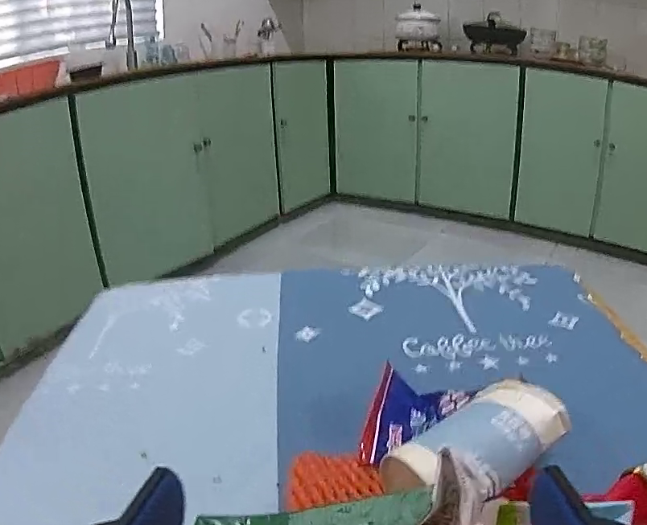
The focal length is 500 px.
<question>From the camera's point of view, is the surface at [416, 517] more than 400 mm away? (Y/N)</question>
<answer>N</answer>
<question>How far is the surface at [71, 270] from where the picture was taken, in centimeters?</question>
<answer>Close to 140.8 cm.</answer>
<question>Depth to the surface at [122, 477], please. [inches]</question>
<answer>It's about 11.0 in away.</answer>
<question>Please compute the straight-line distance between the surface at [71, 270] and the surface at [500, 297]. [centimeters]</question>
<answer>I'd say 134.4 cm.</answer>
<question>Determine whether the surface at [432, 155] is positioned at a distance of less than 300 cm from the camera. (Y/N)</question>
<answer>Y</answer>
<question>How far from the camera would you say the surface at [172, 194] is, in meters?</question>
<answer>Its depth is about 1.697 m.</answer>
